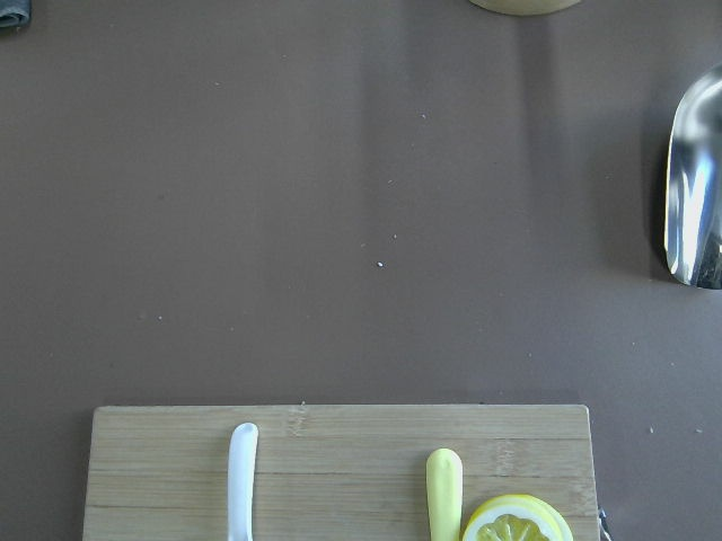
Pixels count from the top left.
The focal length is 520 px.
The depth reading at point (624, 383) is 34 cm.
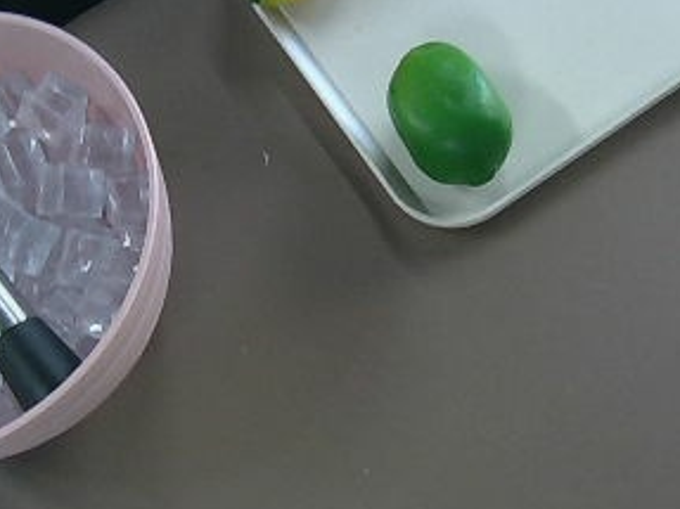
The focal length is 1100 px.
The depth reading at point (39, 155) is 52 cm.
